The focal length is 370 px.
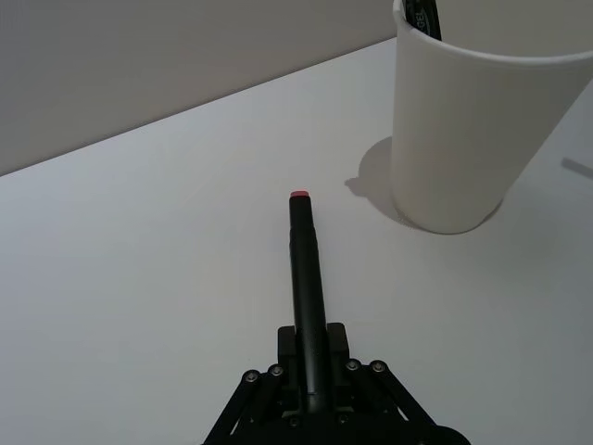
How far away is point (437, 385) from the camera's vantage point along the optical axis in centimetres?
16.5

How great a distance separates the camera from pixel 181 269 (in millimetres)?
206

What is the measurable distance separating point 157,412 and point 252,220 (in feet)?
0.364

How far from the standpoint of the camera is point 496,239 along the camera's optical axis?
0.210m

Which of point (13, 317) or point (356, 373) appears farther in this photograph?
point (13, 317)

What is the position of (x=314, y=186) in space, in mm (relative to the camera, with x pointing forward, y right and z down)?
(238, 11, -20)

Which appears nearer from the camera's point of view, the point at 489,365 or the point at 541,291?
the point at 489,365

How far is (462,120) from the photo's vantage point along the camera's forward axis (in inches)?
5.79

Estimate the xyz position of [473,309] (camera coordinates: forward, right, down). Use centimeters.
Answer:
(18.6, 9.0, 4.7)

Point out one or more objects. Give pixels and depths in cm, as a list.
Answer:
- cup (463, 129): 15.1 cm
- pen (307, 277): 18.4 cm

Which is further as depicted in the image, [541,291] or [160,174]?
[160,174]

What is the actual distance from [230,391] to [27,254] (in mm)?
148

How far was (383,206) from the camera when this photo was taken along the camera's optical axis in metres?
0.227

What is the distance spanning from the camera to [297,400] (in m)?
0.148

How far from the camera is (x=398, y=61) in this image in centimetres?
15.7

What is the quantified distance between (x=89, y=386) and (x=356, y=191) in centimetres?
17.7

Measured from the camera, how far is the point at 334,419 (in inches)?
4.66

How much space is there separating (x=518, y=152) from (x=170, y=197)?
19.7 centimetres
